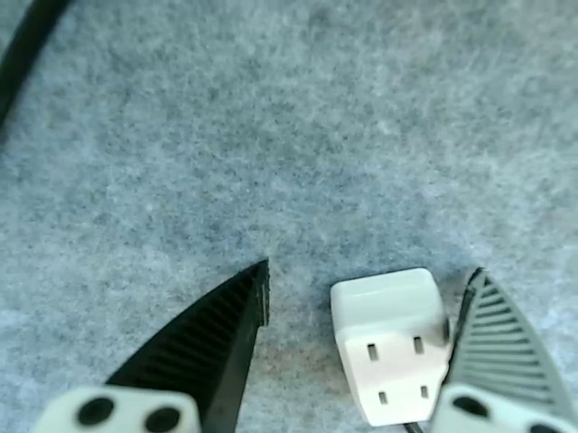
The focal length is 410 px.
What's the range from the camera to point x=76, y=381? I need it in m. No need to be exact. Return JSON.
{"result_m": 0.14}

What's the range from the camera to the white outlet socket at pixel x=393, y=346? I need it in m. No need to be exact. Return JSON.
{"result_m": 0.11}

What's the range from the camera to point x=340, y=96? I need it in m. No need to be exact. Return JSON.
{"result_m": 0.10}

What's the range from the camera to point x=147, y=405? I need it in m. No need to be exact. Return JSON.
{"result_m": 0.07}

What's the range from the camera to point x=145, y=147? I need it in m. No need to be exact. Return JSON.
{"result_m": 0.10}

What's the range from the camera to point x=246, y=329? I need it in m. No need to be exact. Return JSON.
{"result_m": 0.10}

